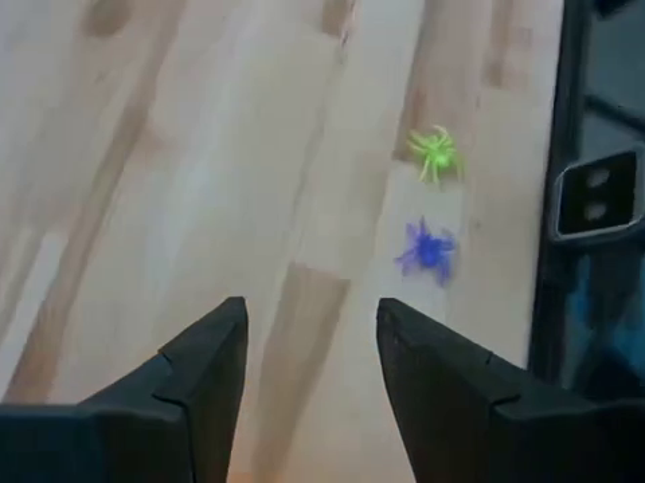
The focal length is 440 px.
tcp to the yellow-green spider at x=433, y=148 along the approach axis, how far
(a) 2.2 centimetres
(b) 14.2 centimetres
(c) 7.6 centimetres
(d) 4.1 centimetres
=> b
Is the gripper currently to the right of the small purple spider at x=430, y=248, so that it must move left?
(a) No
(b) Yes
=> a
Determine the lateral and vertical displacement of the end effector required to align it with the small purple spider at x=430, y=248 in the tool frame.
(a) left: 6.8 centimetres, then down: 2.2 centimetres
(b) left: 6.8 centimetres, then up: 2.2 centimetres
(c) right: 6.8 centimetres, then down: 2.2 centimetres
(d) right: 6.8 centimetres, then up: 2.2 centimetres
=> c
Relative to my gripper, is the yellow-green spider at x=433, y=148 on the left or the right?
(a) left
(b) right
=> b
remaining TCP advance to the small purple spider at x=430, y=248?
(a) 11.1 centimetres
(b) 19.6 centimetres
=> a
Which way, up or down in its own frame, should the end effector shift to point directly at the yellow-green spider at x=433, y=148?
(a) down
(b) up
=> b
